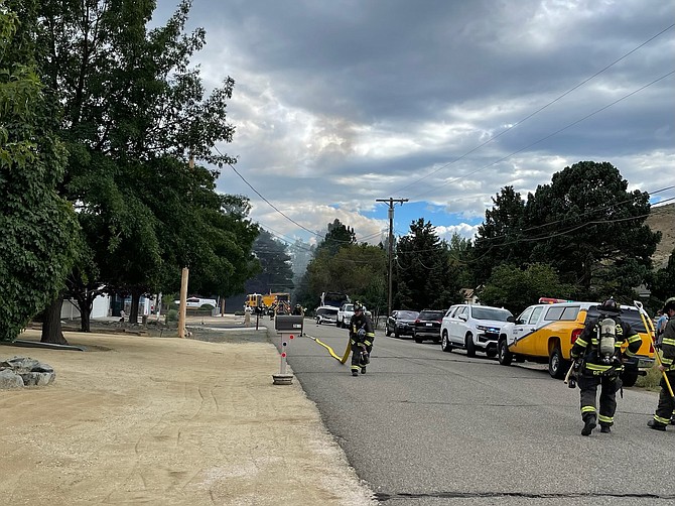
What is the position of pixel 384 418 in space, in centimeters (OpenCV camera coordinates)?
(67, 239, 1043)

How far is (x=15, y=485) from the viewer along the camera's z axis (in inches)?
257

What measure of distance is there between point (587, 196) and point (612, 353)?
135 feet

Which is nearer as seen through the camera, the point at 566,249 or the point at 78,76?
the point at 78,76

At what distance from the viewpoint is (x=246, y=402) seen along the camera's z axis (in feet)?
40.8

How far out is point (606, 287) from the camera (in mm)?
45188

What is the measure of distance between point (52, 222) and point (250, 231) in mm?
44740

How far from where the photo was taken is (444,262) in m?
57.4

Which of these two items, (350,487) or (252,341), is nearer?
(350,487)

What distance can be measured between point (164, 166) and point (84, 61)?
152 inches

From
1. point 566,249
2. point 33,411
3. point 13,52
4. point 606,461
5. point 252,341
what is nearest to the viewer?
point 606,461

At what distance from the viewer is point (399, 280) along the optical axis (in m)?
59.8

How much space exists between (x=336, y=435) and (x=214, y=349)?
18.8m

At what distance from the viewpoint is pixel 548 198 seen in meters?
51.2

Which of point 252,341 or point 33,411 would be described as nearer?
point 33,411

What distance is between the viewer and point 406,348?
95.7 feet

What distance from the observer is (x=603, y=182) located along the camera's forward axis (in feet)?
159

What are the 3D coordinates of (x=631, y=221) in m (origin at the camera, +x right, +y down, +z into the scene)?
(19.10, -2.06, 47.09)

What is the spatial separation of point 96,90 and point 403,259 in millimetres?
41089

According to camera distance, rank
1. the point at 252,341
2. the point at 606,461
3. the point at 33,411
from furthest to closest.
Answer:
the point at 252,341 → the point at 33,411 → the point at 606,461

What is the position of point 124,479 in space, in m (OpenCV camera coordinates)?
(-2.02, 2.14, 6.86)

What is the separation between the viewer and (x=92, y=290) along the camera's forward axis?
3328 cm

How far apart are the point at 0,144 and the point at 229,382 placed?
9.27 m
